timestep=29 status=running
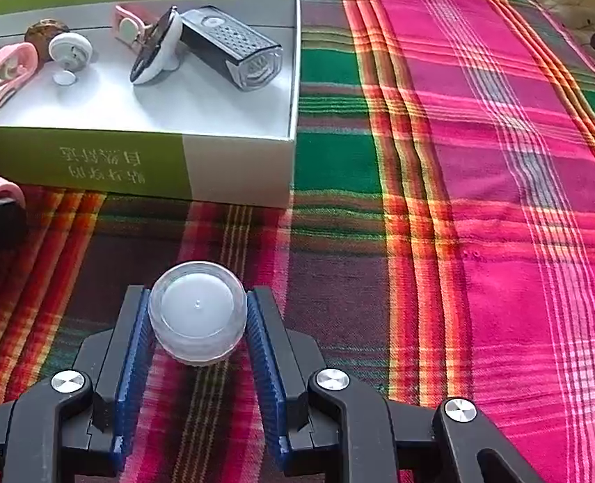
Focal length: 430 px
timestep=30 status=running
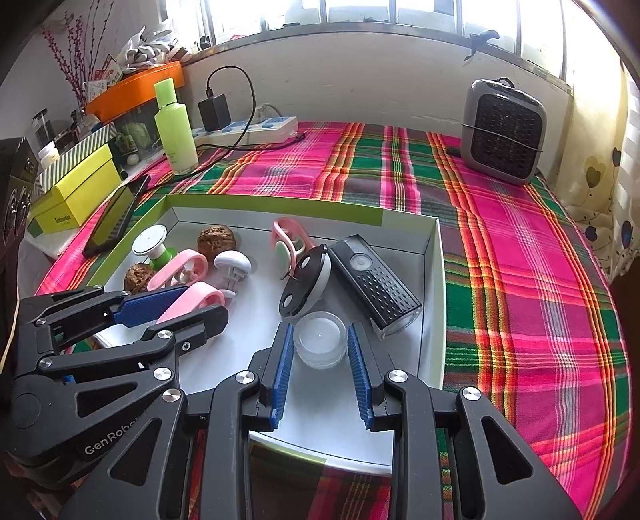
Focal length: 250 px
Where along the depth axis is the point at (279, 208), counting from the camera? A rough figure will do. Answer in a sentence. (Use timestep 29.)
The depth of the point at (279, 208) is 16 centimeters.
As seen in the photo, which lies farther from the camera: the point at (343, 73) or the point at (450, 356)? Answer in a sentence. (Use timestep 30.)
Measured from the camera, the farther of the point at (343, 73) and the point at (450, 356) is the point at (343, 73).
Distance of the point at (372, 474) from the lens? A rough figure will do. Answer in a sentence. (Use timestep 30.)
Looking through the camera, the point at (372, 474) is about 6 centimeters away.
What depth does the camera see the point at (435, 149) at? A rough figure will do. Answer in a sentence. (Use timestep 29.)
Seen from the camera, the point at (435, 149) lies at a depth of 19 centimeters.
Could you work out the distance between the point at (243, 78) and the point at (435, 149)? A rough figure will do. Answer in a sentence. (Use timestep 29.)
The segment joining the point at (243, 78) and the point at (435, 149) has a length of 10 centimeters.
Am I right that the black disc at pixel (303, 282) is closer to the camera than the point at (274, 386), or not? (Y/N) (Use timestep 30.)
N.
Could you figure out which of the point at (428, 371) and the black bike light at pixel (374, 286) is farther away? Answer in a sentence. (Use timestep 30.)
Of the two, the point at (428, 371) and the black bike light at pixel (374, 286), the farther is the black bike light at pixel (374, 286).
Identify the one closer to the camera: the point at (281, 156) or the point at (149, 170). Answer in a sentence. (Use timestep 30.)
For the point at (281, 156) versus the point at (149, 170), closer to the camera is the point at (281, 156).
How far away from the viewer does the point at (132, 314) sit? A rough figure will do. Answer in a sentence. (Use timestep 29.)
Seen from the camera, the point at (132, 314) lies at a depth of 10 centimeters.
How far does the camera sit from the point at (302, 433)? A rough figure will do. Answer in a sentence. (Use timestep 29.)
In camera coordinates, the point at (302, 433) has a depth of 8 centimeters.
